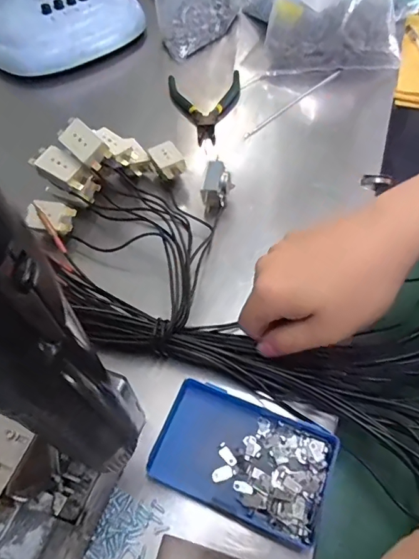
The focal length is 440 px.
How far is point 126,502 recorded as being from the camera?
29.3 centimetres

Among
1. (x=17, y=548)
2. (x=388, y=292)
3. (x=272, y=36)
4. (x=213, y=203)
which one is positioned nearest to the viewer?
(x=17, y=548)

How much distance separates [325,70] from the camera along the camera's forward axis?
57.5 cm

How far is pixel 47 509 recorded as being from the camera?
0.730ft

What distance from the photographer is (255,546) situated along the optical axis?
27.8 centimetres

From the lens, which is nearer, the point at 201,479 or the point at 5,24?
the point at 201,479

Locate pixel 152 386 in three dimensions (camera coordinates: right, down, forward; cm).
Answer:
(-4.6, 8.6, 35.8)

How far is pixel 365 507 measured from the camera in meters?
0.31

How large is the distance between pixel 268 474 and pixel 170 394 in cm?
9.8

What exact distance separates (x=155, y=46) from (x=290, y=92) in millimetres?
207

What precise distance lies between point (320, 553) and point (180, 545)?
0.10m

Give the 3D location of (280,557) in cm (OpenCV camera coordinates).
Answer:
(4.3, 16.9, 27.2)

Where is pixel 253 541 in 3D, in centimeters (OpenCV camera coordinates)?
(2.7, 16.3, 27.9)

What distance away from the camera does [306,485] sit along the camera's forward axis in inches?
11.41

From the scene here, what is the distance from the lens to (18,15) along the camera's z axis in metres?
0.58

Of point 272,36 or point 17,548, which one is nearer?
point 17,548

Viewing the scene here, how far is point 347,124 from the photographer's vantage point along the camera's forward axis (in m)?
0.53

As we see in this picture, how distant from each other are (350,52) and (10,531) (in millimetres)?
613

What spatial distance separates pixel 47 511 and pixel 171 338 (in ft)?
0.47

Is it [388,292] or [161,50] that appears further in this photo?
[161,50]

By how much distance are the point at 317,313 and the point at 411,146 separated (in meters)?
0.34

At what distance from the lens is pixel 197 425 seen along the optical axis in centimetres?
31.2

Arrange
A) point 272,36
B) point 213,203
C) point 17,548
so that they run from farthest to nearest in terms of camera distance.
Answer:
point 272,36
point 213,203
point 17,548
